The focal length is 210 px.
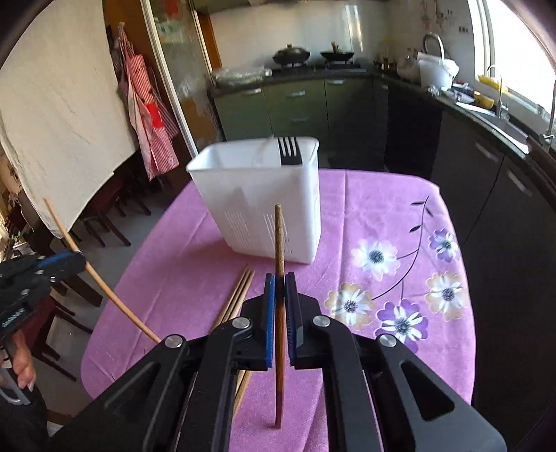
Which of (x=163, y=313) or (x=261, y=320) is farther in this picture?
(x=163, y=313)

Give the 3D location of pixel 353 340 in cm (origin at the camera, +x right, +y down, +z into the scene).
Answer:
(2.9, 4.1, 6.7)

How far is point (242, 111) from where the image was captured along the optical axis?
1.52 meters

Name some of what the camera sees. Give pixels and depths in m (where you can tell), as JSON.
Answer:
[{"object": "pink flowered cloth", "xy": [365, 216], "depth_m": 0.336}, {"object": "dark chopstick", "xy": [279, 243]}]

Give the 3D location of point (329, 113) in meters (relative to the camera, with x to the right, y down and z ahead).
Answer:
(0.432, -0.935, 1.506)

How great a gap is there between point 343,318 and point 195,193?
419mm

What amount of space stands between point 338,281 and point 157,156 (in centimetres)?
121.9

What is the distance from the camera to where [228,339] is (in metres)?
0.07

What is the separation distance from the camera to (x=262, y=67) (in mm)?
1422

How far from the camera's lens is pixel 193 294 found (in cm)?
29.2

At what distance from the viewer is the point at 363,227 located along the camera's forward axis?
32.1cm

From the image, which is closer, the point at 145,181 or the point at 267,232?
the point at 267,232

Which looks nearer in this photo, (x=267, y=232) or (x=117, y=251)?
(x=267, y=232)

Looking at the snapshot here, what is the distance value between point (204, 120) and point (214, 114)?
23.5cm

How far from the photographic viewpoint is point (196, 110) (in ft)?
4.00

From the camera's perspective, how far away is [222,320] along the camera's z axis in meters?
0.26

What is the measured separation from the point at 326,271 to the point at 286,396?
170mm

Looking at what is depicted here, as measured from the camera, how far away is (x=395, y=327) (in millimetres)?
206
